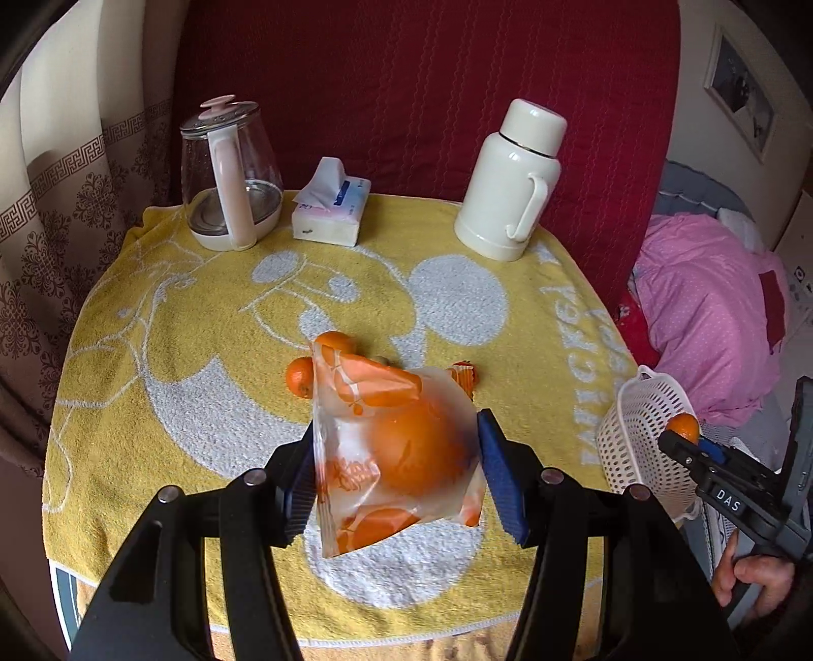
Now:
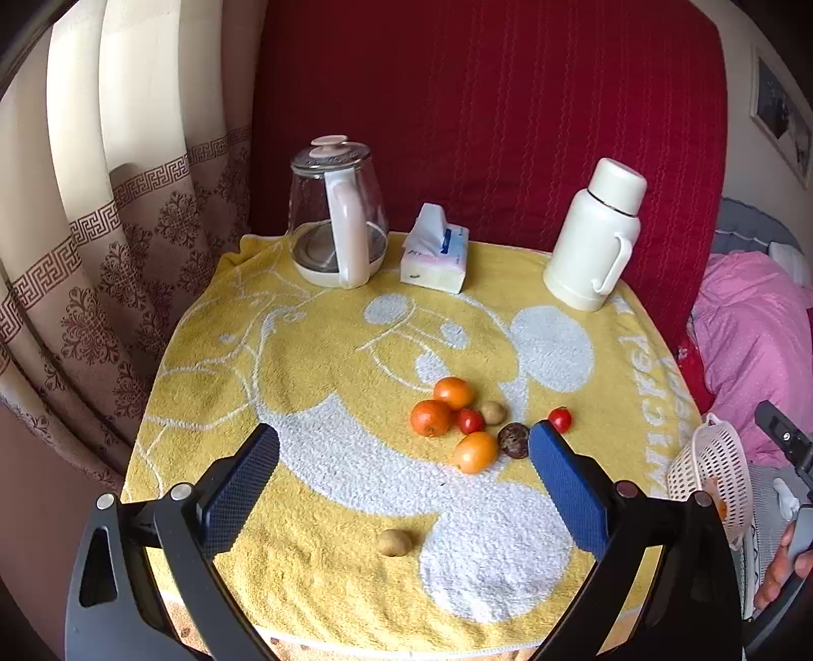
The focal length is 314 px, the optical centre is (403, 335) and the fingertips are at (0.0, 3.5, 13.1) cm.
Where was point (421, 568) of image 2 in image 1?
[306, 546]
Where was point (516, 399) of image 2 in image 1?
[411, 355]
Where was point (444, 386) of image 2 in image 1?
[323, 341]
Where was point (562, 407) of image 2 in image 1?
[465, 361]
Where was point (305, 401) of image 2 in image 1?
[188, 368]
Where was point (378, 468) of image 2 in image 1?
[256, 435]
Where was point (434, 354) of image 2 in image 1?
[319, 309]
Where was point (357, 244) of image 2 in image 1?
[237, 201]
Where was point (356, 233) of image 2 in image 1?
[234, 188]
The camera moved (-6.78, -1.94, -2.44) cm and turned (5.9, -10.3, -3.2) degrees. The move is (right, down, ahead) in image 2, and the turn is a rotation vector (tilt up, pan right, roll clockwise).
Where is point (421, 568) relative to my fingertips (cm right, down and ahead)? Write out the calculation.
Match in image 1: (306, 546)
Lens distortion: too large to triangulate
Depth ≈ 21.8 cm
Right of the camera ≈ 1.6 cm
Down from the camera ≈ 20.3 cm
From the fingertips = (right, down, depth) − fingertips = (1.6, 20.3, 21.8) − (0.0, 3.5, 13.1) = (1.6, 16.8, 8.7) cm
Is that point where the fingertips would close? no
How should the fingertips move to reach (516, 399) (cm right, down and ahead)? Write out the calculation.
Match in image 1: (411, 355)
Lens distortion: too large to triangulate
Depth ≈ 34.7 cm
Right of the camera ≈ 13.3 cm
Down from the camera ≈ 7.5 cm
From the fingertips = (right, down, depth) − fingertips = (13.3, 7.5, 34.7) − (0.0, 3.5, 13.1) = (13.3, 4.0, 21.6) cm
Is that point where the fingertips would close? no
